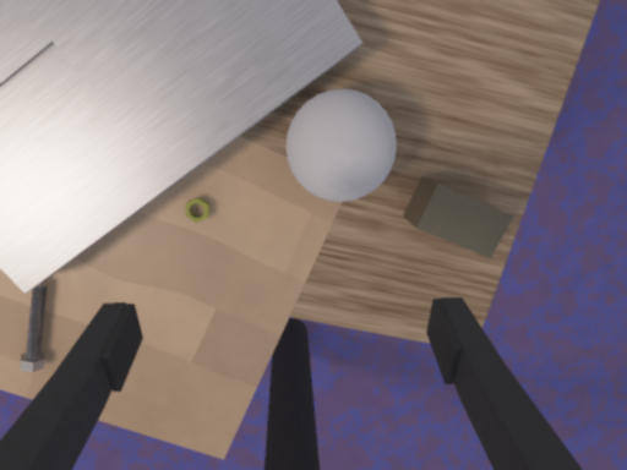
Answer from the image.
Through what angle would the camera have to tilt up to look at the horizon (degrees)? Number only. 74
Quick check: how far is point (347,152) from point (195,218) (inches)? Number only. 4.1
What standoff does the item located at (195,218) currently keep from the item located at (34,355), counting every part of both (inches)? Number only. 3.7
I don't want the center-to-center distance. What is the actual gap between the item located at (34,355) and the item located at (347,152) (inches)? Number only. 6.4
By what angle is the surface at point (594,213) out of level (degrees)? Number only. 0
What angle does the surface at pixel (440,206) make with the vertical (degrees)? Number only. 90
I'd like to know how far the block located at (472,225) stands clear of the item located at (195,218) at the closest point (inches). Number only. 4.6
